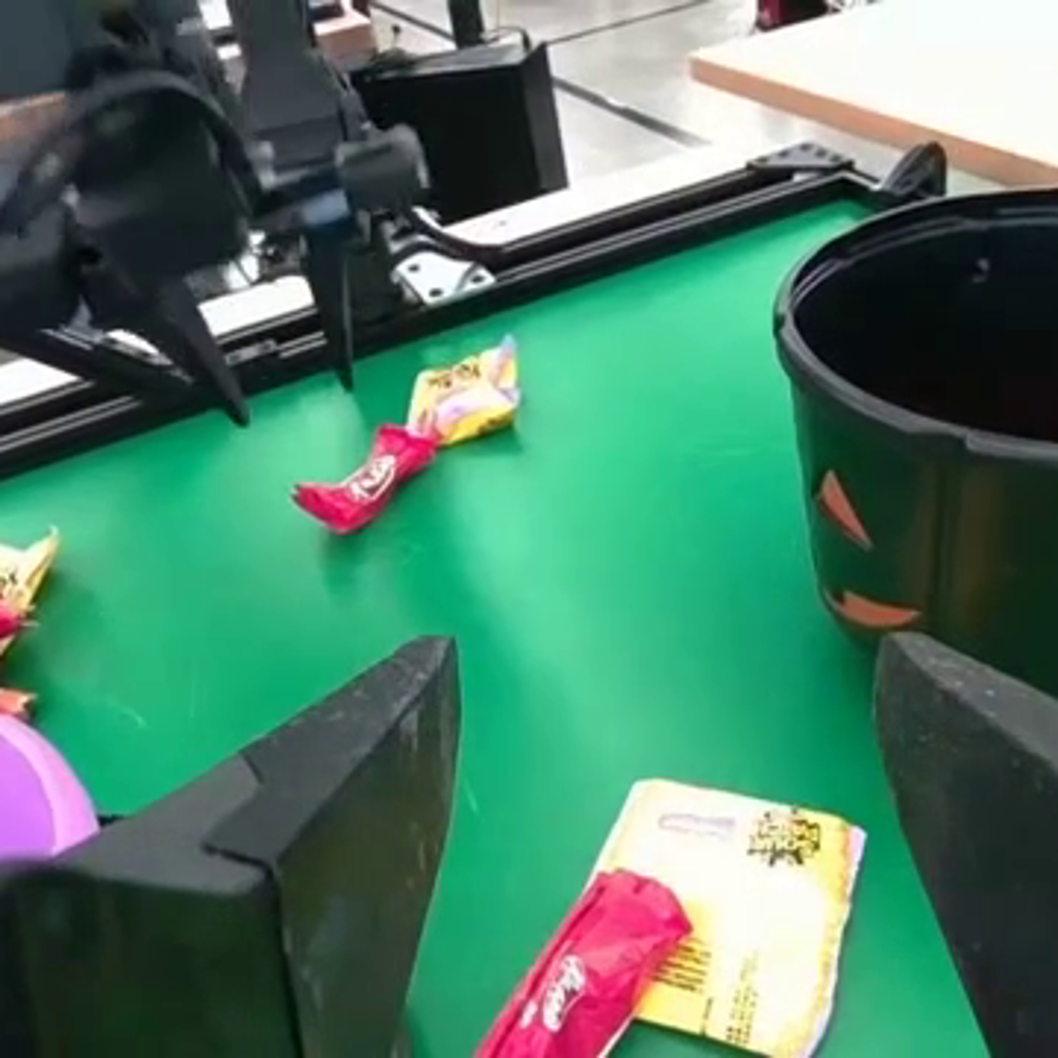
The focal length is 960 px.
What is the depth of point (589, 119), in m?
3.669
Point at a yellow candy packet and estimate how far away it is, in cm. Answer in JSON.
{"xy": [468, 395], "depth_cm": 53.3}
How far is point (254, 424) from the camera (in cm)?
58.6
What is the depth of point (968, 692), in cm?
8.8
